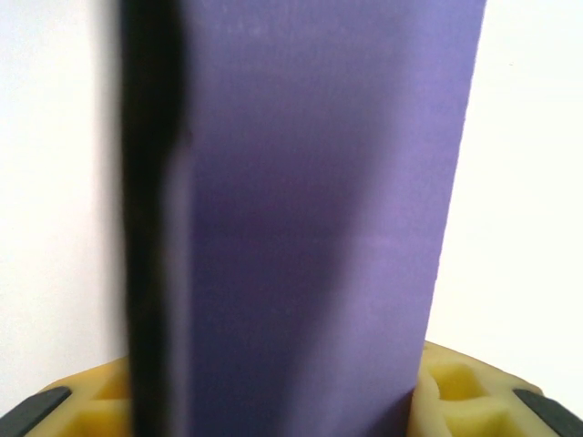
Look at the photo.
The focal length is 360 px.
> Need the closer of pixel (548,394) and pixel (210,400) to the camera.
pixel (210,400)
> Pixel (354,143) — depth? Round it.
6 cm
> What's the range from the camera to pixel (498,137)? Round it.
19 cm
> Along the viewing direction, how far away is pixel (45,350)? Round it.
27 cm
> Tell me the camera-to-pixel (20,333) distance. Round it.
28 cm
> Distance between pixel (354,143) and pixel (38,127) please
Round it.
30 cm
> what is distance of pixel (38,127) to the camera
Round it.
27 cm
